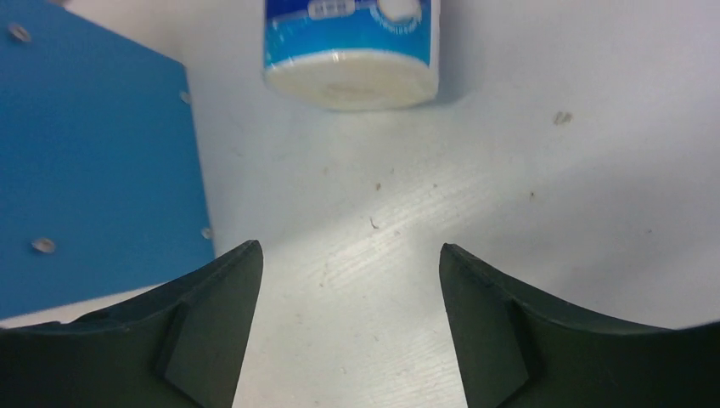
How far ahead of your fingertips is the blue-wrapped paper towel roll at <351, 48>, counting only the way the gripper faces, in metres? 0.096 m
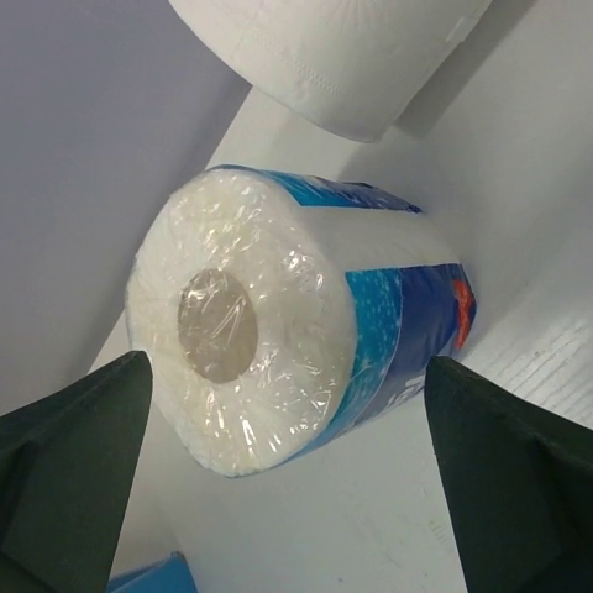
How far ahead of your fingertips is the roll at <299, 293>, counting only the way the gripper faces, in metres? 0.024 m
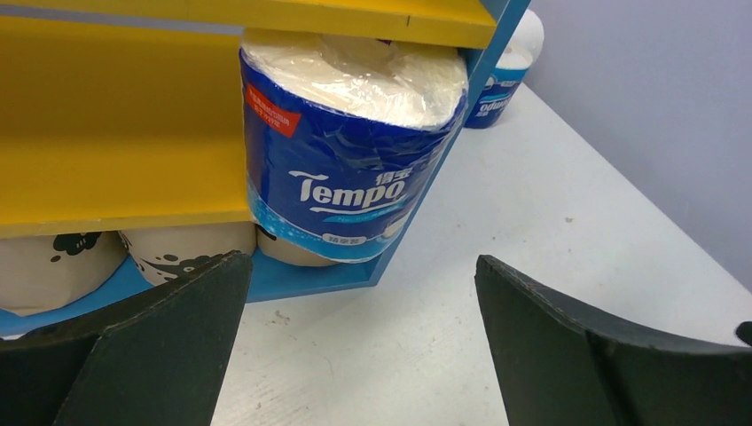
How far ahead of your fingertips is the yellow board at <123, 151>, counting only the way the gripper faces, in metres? 0.104 m
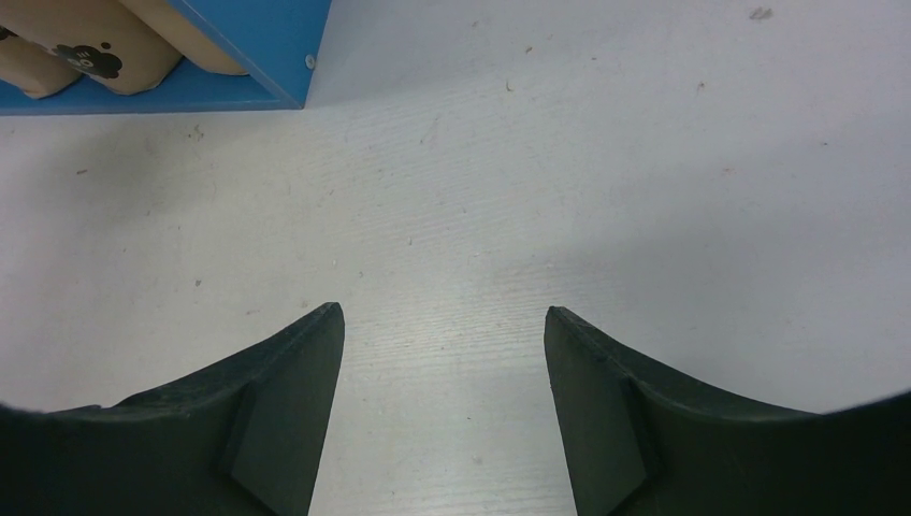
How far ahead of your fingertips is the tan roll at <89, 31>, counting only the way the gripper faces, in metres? 0.251 m
